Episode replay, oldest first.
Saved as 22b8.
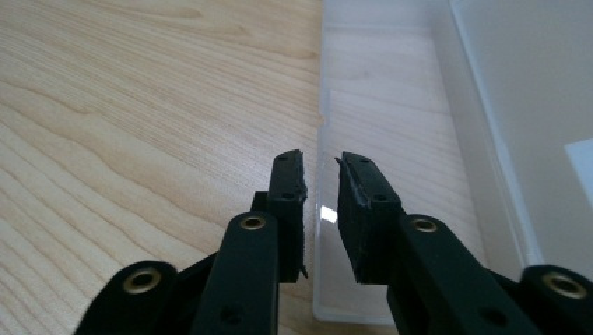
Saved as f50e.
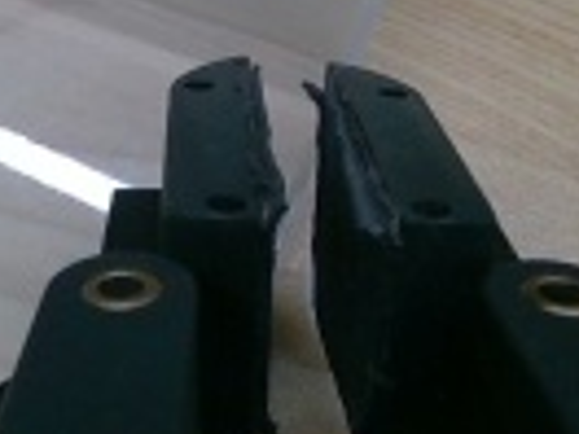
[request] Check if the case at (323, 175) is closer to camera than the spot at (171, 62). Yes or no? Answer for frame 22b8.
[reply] yes
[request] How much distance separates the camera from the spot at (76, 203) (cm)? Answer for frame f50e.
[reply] It's 12.5 cm away.
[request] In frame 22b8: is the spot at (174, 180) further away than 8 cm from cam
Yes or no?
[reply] yes
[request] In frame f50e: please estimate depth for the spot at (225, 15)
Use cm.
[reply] Its depth is about 13.4 cm.
